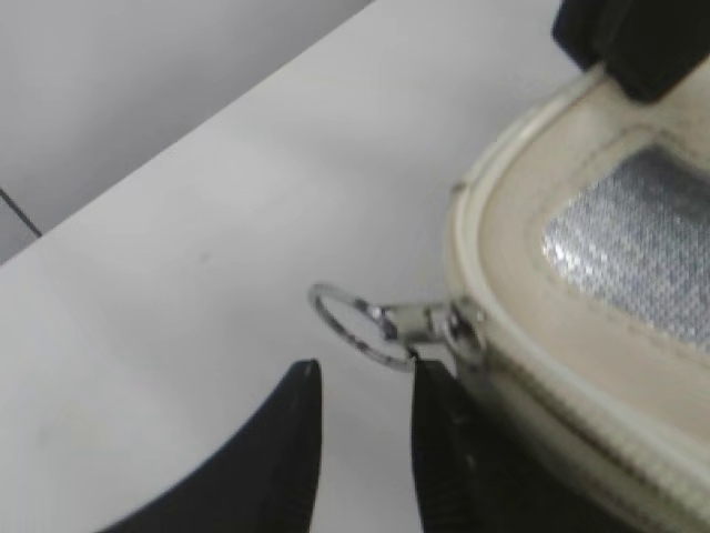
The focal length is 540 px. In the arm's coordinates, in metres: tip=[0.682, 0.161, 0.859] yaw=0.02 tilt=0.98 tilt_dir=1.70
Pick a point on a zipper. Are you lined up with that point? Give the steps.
Zipper: pixel (577, 416)
Spot straight below the gripper: (408, 503)
Error right in the picture ≈ 0.036 m
Error up in the picture ≈ -0.013 m, ignoring height (the point only appears above the landing spot because of the viewpoint)
Picture right, in the arm's axes = (cos(yaw), sin(yaw)) = (cos(0.02), sin(0.02)) = (1.000, 0.020)
Picture up, in the arm's axes = (-sin(yaw), cos(yaw)) = (-0.020, 1.000)
Move = error right × picture right + error up × picture up = 0.036 × (1.000, 0.020) + (-0.013) × (-0.020, 1.000) = (0.036, -0.012) m
Goal = tip + move = (0.682, 0.161) + (0.036, -0.012) = (0.718, 0.149) m
Length of the move = √(0.036² + (-0.012)²) = 0.038 m
Lined up (within 0.02 m)? 0.038 ≥ 0.02, so no
